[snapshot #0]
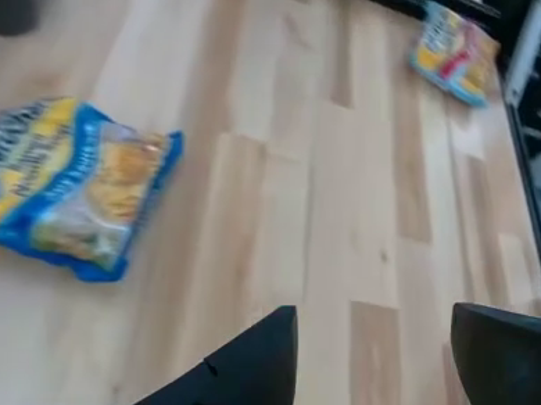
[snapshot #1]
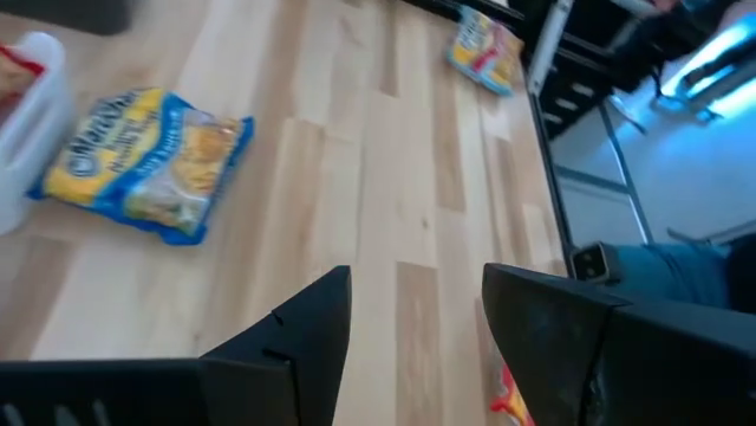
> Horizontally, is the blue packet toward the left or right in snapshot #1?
Left
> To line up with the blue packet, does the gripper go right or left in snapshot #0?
Left
